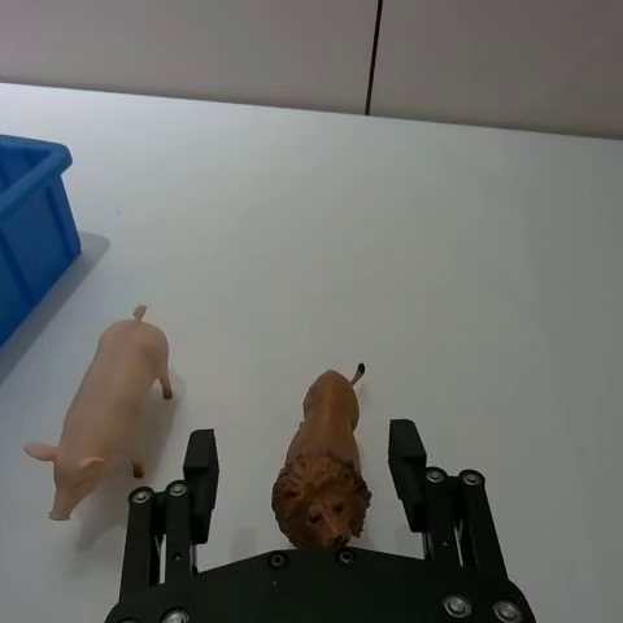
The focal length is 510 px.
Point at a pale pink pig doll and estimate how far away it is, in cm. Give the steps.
Location: (101, 425)
Edge pixels: (50, 510), (167, 341)
Apparent size = sqrt((167 - 50)^2 + (510 - 341)^2) = 206 px
Real size: about 8.3 cm
Depth = focal length * real size / apparent size = 510 * 8.3 / 206 = 20.5 cm
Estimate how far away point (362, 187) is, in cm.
42.3
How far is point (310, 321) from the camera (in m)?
0.309
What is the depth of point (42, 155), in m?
0.310
